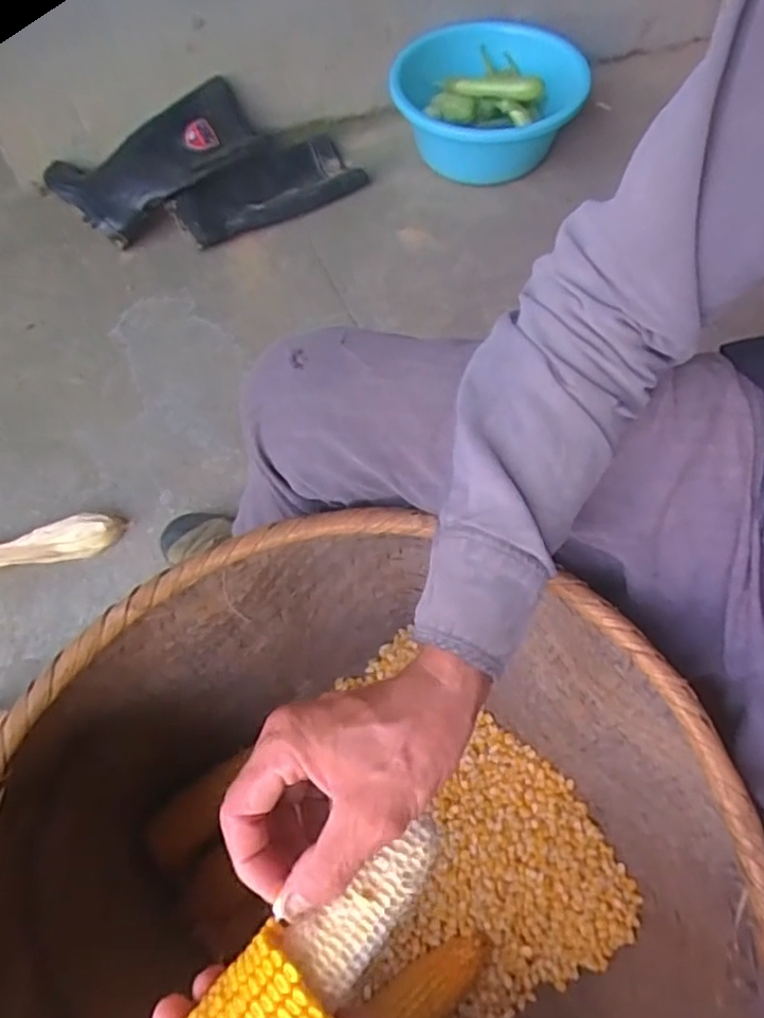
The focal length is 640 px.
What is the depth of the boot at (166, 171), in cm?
114.5
